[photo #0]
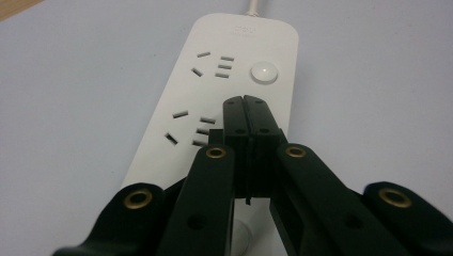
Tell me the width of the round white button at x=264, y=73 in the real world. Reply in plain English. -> The round white button at x=264, y=73 is approximately 1.6 cm in width.
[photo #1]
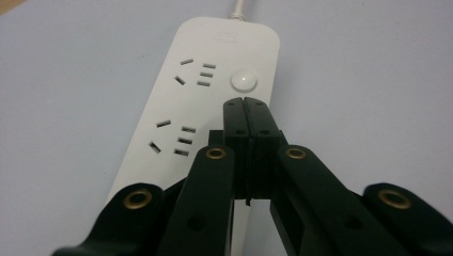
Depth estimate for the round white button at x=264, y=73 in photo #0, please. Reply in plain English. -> The camera is separated from the round white button at x=264, y=73 in photo #0 by 13.0 cm.
